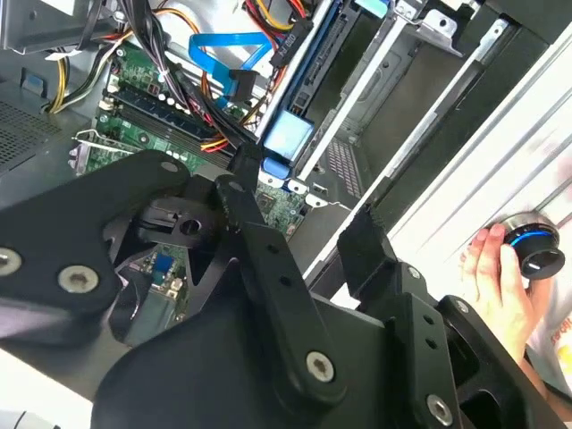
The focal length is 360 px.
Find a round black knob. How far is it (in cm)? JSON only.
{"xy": [533, 236], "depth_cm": 39.0}
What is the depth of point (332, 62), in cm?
19.8
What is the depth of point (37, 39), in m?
0.217
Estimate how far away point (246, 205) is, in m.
0.104
